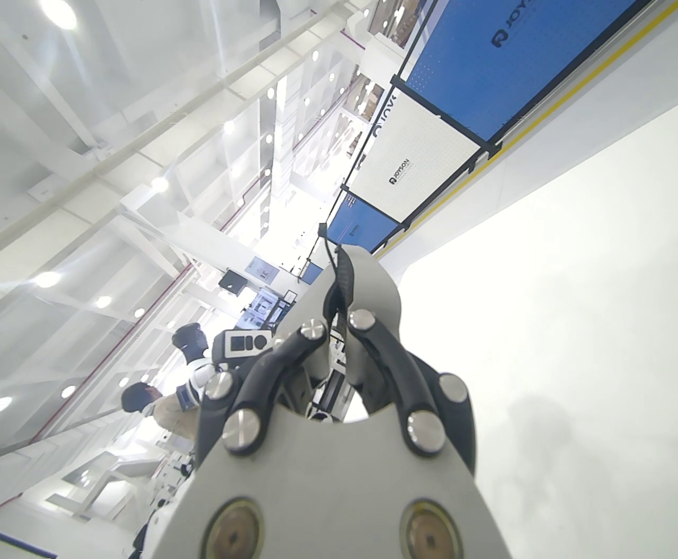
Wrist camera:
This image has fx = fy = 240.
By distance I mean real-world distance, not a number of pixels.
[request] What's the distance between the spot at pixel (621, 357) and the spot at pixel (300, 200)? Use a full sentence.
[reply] The direct distance between the spot at pixel (621, 357) and the spot at pixel (300, 200) works out to 6.06 m.
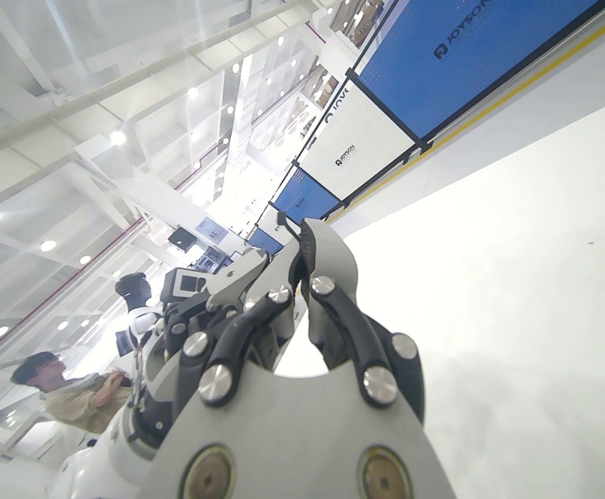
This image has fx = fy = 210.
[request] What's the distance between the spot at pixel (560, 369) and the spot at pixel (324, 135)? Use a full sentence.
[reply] The direct distance between the spot at pixel (560, 369) and the spot at pixel (324, 135) works out to 2.55 m.
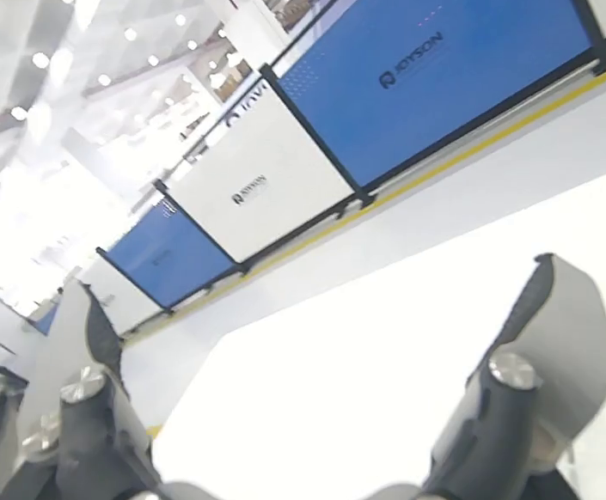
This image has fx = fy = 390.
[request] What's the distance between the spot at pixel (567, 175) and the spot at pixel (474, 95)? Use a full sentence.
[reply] The direct distance between the spot at pixel (567, 175) and the spot at pixel (474, 95) works out to 0.74 m.
